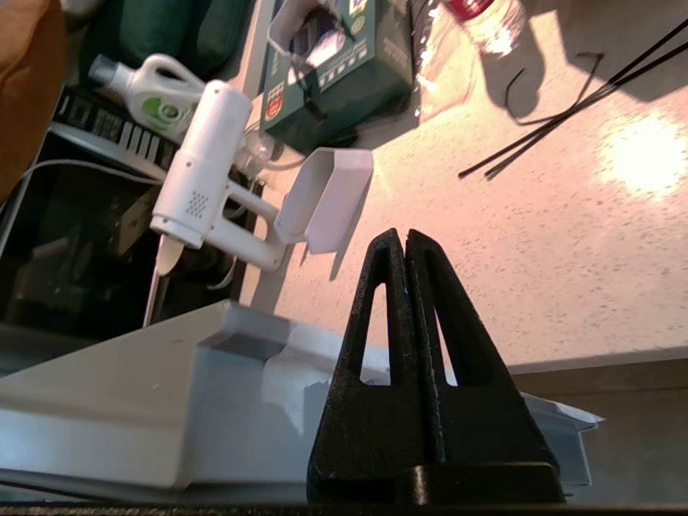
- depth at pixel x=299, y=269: 662 mm
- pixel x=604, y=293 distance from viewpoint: 360 mm
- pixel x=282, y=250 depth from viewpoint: 696 mm
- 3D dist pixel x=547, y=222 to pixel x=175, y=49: 981 mm
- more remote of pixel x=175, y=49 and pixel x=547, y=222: pixel x=175, y=49
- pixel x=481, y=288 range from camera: 442 mm
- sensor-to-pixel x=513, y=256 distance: 429 mm
